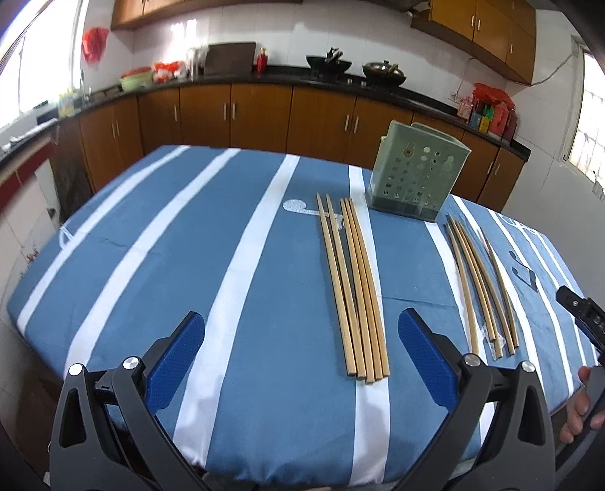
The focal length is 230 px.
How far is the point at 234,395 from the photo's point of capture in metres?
0.138

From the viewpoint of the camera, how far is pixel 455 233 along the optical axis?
13.33 inches

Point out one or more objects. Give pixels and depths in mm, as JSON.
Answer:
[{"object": "tablecloth", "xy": [189, 241], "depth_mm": 246}, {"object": "holder", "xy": [415, 182], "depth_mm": 310}]

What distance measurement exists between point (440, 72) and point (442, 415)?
2.250 metres

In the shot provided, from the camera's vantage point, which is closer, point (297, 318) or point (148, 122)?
point (297, 318)

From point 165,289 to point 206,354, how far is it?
7.9 centimetres

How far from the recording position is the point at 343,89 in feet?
3.675

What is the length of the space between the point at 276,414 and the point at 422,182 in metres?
0.341

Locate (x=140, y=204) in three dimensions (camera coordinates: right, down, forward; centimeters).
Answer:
(-24.2, -6.1, 28.7)

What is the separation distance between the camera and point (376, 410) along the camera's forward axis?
5.48 inches

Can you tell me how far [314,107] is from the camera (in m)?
1.213

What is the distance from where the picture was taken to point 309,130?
1.311 metres

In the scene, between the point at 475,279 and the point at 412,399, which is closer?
the point at 412,399

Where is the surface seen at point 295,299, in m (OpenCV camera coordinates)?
(-0.006, 0.050, 0.211)

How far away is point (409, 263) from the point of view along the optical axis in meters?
0.268

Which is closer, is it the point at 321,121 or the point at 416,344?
the point at 416,344

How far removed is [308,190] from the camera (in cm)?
36.3

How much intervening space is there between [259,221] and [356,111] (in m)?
1.254
